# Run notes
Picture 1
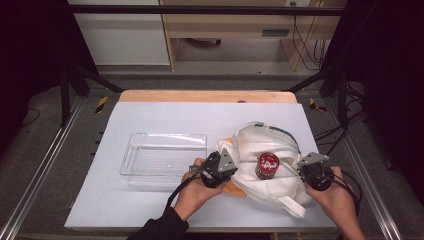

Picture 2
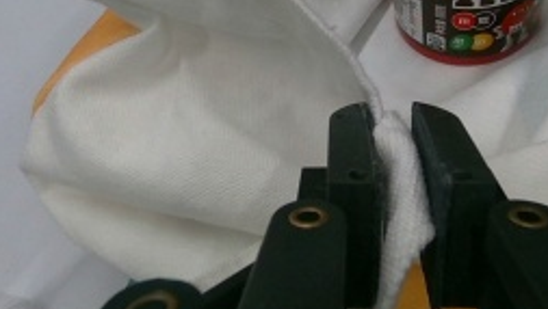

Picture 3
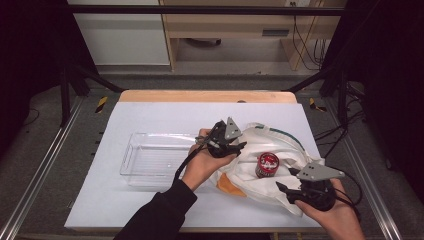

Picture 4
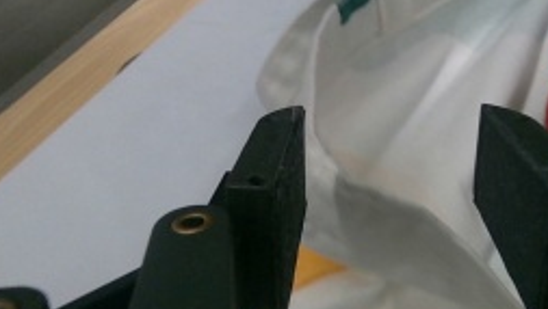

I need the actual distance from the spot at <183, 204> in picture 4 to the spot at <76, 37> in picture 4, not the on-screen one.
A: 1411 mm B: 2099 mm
A
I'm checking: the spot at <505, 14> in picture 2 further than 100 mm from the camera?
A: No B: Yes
B
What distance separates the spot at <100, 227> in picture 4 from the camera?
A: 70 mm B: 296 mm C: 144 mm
B
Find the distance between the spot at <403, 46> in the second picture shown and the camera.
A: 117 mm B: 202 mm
B
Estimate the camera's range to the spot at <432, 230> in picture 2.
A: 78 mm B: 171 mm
A
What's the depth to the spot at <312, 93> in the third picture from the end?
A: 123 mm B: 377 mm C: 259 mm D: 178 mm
A
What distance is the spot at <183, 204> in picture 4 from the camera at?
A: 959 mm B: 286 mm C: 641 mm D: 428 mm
B
